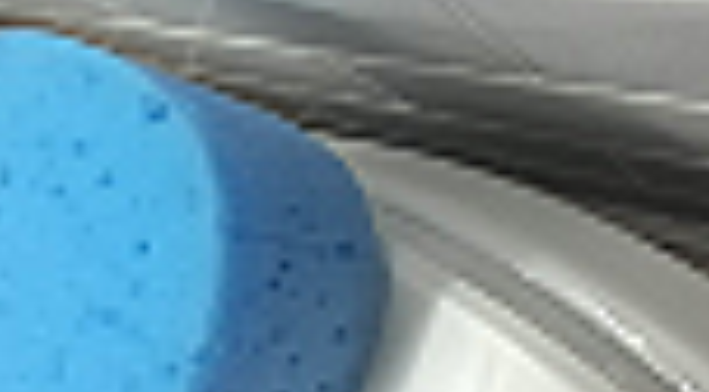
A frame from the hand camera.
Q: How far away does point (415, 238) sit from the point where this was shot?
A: 0.201 m.
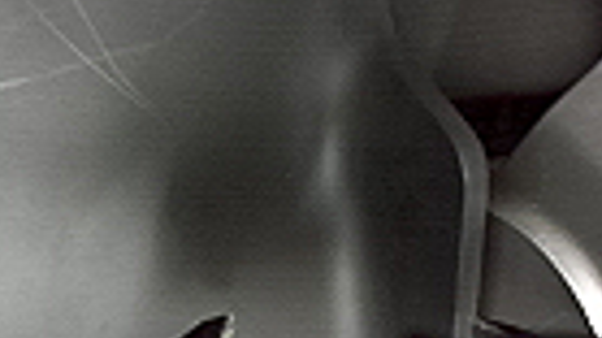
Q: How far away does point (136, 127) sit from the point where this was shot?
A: 0.132 m.
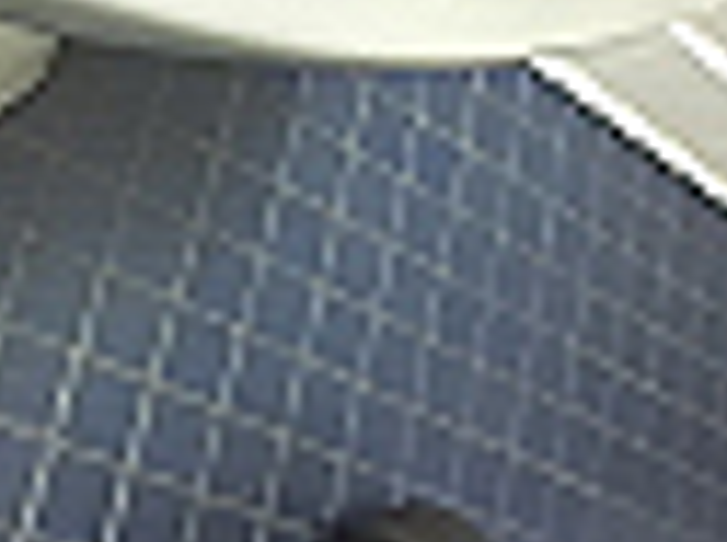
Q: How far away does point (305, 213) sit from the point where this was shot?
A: 0.728 m.
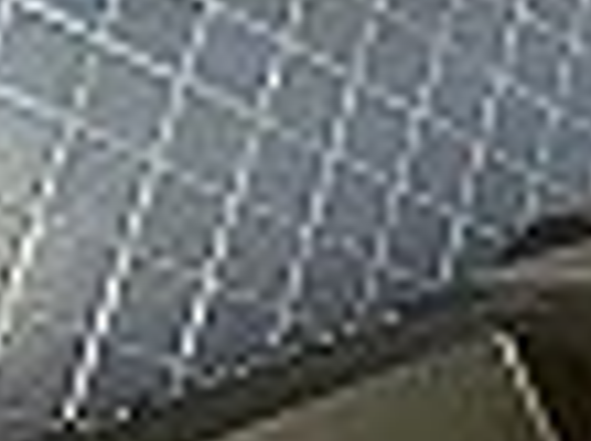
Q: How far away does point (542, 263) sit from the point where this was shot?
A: 0.448 m.
